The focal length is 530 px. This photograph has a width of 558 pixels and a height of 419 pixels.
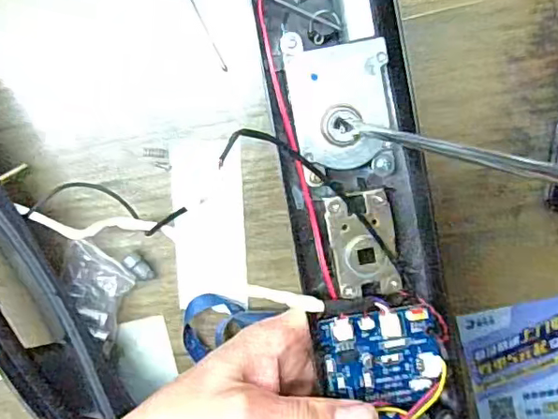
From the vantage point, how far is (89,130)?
1.372 ft

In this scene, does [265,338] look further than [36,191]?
No

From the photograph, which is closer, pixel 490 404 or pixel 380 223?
pixel 380 223

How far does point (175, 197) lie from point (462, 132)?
227 mm

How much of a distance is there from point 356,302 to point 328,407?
2.03 inches

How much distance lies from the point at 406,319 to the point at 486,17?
0.808 feet

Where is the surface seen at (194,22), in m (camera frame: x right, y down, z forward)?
(-0.066, -0.146, 0.398)

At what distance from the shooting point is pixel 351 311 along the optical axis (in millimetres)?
287

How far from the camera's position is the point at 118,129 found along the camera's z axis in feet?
1.372

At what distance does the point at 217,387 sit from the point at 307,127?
5.42 inches

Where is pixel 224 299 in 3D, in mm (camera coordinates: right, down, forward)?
(-45, 71, 435)

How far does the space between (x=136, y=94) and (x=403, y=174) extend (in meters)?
0.230

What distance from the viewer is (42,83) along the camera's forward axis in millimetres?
416

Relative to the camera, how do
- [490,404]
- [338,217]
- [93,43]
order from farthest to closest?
[490,404] → [93,43] → [338,217]

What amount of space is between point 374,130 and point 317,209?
0.050m

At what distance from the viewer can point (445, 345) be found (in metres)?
0.302

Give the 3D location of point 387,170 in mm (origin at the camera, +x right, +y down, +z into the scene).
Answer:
(55, -21, 281)

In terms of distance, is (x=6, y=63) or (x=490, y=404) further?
(x=490, y=404)

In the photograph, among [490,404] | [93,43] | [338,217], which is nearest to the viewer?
[338,217]

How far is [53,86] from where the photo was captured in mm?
415

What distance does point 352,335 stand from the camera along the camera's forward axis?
0.289 meters

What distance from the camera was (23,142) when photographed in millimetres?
424

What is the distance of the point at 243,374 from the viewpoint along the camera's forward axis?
0.288 metres
